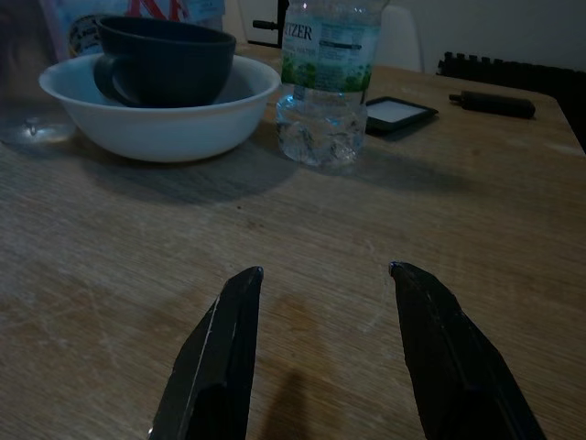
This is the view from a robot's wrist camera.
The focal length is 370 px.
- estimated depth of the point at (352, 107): 26.5 cm.
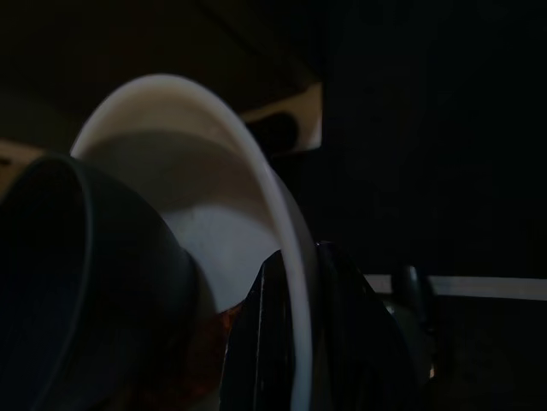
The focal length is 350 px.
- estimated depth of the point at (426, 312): 55.9 cm.
